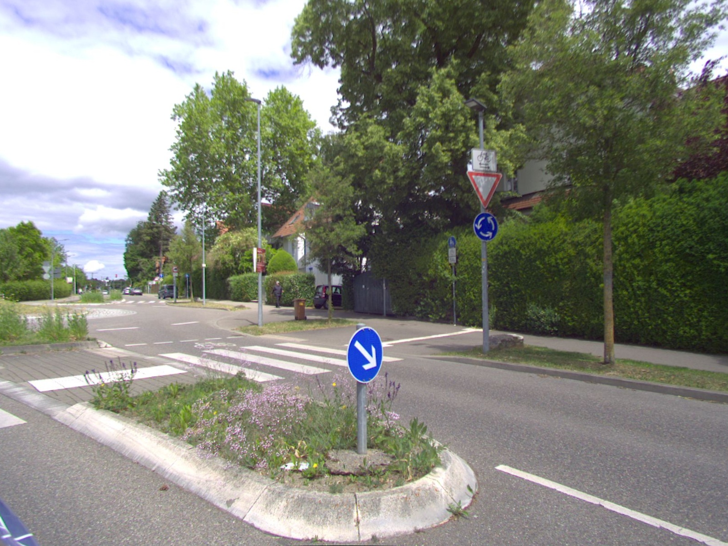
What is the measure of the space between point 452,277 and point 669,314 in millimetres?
7108

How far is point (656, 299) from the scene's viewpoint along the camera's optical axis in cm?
1089

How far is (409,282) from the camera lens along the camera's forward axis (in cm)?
1900

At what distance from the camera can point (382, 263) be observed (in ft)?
65.0

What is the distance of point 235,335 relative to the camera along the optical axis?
14241 millimetres

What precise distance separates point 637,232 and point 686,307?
1.98 m

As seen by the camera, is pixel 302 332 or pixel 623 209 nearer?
pixel 623 209

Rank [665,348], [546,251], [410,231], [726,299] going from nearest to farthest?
1. [726,299]
2. [665,348]
3. [546,251]
4. [410,231]

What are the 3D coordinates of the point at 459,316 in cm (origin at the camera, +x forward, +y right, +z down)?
(1695, 351, 157)

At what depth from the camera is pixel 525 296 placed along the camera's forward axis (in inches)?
559

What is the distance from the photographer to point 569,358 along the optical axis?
909cm

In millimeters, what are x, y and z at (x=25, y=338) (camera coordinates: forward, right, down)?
(10656, -8177, 1547)

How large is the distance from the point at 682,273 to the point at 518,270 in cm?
453

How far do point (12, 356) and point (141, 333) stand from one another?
15.8ft

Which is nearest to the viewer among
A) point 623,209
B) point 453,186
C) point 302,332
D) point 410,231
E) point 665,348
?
point 623,209

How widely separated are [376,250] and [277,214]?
32378mm

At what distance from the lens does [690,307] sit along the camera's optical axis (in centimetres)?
1031

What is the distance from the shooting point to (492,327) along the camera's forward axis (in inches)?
599

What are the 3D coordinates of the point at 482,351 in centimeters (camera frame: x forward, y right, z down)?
(1055, 273, 176)

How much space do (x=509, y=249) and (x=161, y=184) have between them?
4371 centimetres

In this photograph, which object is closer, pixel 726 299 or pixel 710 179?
pixel 726 299

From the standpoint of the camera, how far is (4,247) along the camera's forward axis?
45.1 metres
